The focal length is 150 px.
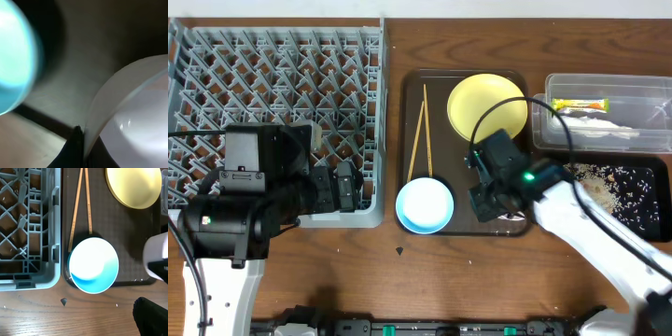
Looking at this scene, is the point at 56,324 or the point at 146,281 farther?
the point at 146,281

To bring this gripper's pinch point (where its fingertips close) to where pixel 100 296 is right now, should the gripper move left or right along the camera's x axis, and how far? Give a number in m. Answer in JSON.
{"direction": "right", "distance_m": 0.057}

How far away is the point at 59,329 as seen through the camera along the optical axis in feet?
1.119

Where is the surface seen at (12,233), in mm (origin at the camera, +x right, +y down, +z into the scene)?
(-141, -38, 283)

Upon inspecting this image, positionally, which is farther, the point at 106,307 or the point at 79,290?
the point at 106,307

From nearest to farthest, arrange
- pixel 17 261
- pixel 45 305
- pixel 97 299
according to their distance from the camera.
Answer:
pixel 17 261 < pixel 45 305 < pixel 97 299

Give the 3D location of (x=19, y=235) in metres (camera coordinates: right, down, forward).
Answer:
(-0.132, -0.035, 0.296)

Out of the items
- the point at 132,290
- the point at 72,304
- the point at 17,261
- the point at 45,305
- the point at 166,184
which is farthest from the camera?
the point at 166,184

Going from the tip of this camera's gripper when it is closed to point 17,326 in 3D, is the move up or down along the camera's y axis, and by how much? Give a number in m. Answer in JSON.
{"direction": "down", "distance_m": 0.122}

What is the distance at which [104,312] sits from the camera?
398 millimetres

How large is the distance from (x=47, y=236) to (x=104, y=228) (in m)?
0.159

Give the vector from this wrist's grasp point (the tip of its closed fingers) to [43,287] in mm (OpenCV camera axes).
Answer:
(-47, 21, 134)

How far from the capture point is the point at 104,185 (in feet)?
1.324

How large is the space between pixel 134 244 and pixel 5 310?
0.362 m

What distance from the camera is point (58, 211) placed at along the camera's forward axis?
243 millimetres

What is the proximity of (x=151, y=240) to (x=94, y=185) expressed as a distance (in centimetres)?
19.1

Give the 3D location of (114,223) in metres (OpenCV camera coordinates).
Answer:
(0.078, -0.075, 0.415)

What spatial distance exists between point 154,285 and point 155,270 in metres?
0.161

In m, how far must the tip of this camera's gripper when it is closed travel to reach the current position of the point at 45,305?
0.258

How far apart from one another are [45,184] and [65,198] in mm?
66

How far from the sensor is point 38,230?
31.1 cm

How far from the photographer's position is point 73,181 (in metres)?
0.365

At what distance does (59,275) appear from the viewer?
240 millimetres

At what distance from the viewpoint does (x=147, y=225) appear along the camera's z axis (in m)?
0.468

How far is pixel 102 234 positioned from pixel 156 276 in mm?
152

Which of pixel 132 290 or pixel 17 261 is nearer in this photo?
pixel 17 261

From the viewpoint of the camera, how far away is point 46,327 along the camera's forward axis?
0.327 m
